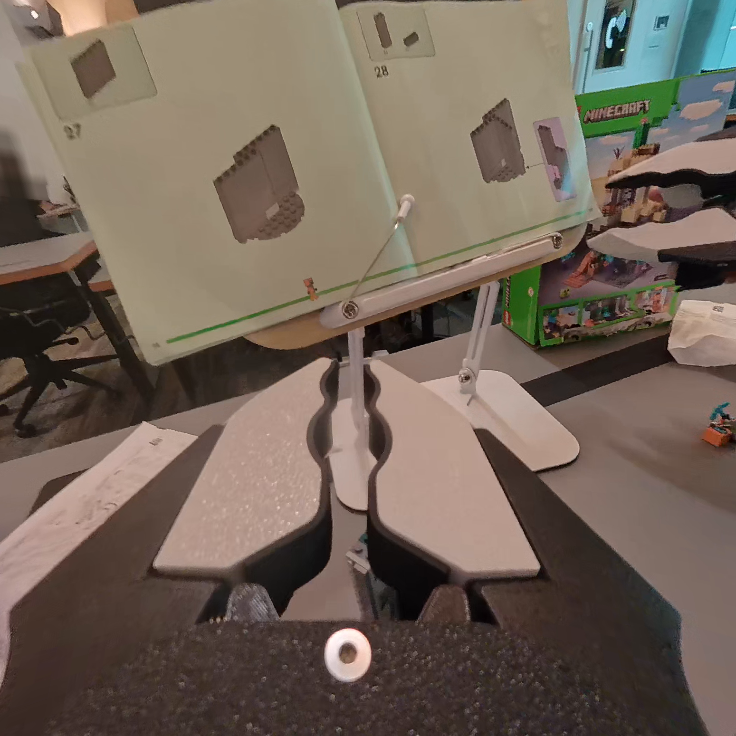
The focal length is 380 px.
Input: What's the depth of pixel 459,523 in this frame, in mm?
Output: I'd say 70 millimeters.
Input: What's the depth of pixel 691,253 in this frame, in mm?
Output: I'd say 278 millimeters.
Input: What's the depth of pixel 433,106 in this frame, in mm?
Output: I'd say 286 millimeters.
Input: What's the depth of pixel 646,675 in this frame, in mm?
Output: I'd say 50 millimeters.
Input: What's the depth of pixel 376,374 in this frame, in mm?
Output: I'd say 116 millimeters.
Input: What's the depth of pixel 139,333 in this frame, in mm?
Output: I'd say 218 millimeters.
